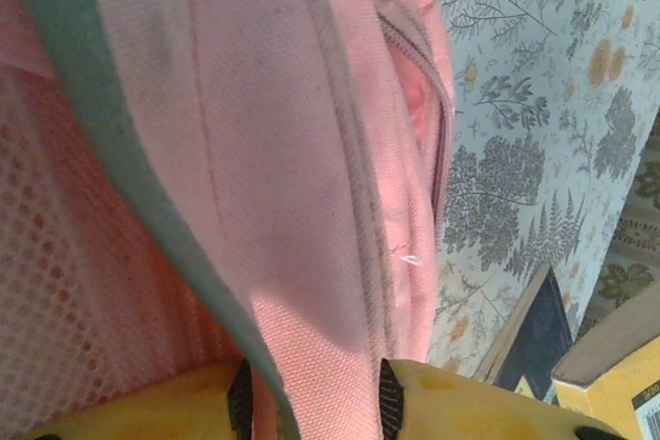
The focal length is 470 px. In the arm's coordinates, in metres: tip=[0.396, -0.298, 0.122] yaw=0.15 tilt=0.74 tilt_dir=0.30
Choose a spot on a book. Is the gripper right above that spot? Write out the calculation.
Book: pixel (625, 376)
Going straight down, the gripper lands at: (293, 363)
Gap right in the picture ≈ 0.110 m
Gap up in the picture ≈ -0.043 m
Picture right, in the arm's axes = (cos(yaw), sin(yaw)) = (cos(0.15), sin(0.15)) = (0.989, 0.149)
Picture up, in the arm's axes = (-sin(yaw), cos(yaw)) = (-0.149, 0.989)
Move = gap right · picture right + gap up · picture up = 0.110 · (0.989, 0.149) + (-0.043) · (-0.149, 0.989) = (0.115, -0.026) m
New position = tip + move = (0.396, -0.298) + (0.115, -0.026) = (0.511, -0.324) m
Distance to move = √(0.115² + (-0.026)²) = 0.118 m
Lined up (within 0.02 m)? 0.118 ≥ 0.02, so no
